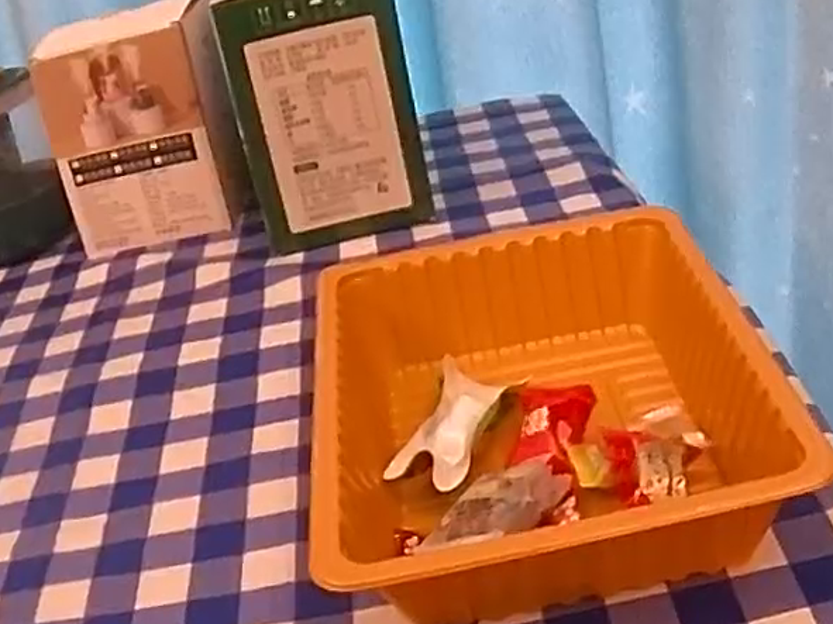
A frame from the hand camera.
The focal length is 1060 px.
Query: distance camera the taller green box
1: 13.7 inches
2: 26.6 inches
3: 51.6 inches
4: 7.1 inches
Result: 2
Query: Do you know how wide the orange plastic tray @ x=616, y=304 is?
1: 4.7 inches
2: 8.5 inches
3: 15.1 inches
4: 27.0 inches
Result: 2
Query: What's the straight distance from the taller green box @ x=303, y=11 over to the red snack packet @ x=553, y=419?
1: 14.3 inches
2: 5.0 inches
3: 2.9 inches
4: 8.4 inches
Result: 1
